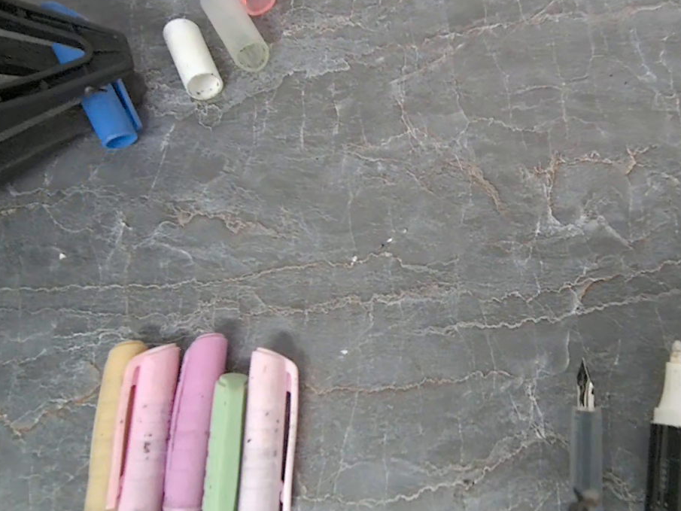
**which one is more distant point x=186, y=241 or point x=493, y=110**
point x=186, y=241

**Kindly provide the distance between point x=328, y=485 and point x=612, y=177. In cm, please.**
15.5

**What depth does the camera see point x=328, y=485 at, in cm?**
19.2

